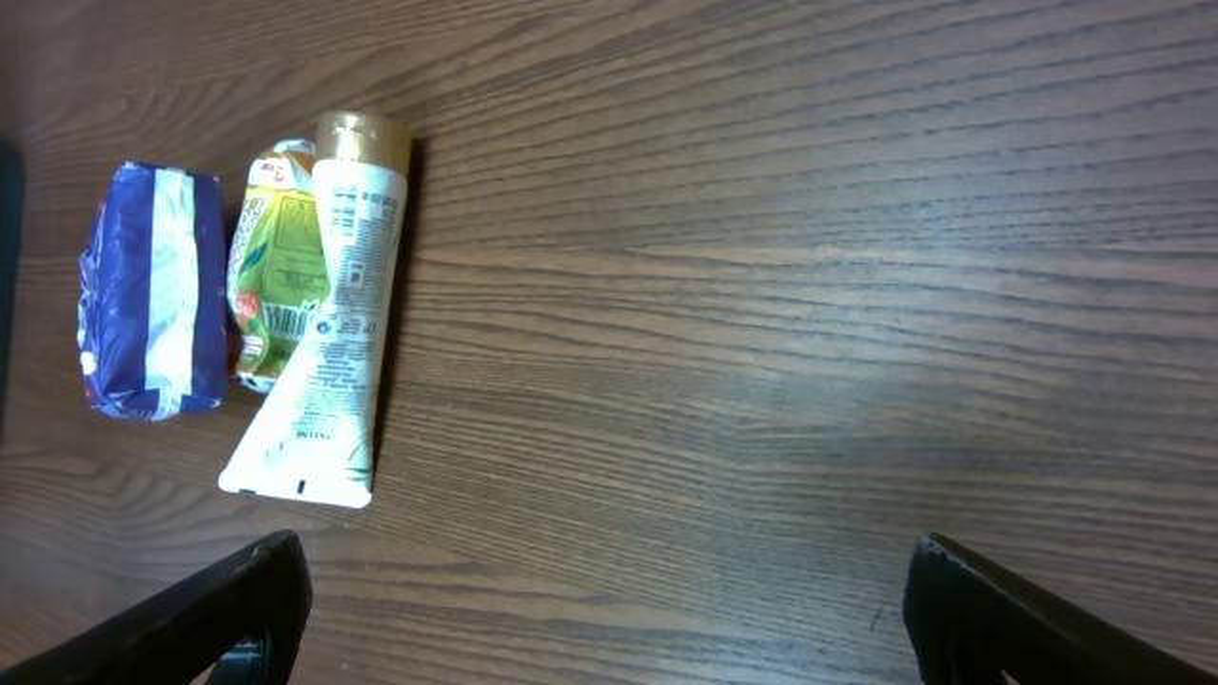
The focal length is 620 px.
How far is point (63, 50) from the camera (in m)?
0.515
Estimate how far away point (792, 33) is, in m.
0.260
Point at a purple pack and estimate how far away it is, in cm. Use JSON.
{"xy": [149, 311], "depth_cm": 31.7}
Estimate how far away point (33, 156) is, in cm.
53.2
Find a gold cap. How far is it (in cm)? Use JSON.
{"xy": [366, 139], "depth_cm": 31.0}
